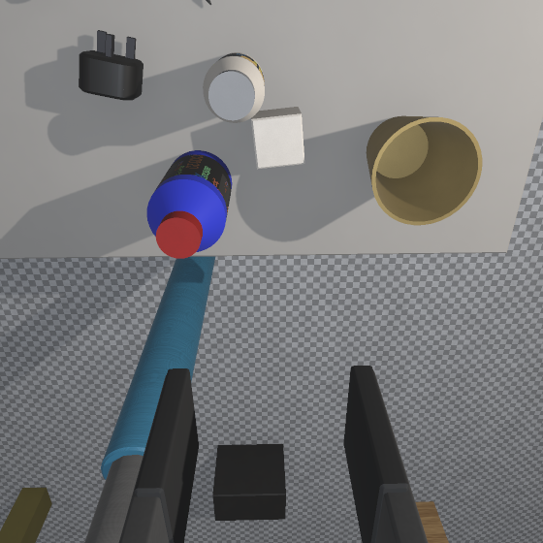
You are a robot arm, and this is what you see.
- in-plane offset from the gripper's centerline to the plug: Left 0.114 m; up 0.046 m.
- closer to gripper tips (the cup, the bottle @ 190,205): The bottle.
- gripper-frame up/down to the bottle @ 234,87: Up 0.040 m.
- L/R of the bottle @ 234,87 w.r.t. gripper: Left.
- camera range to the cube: 0.363 m.
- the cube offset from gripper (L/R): Right 0.010 m.
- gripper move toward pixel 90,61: Left 0.128 m; up 0.052 m; forward 0.289 m.
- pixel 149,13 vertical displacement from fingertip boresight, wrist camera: Up 0.083 m.
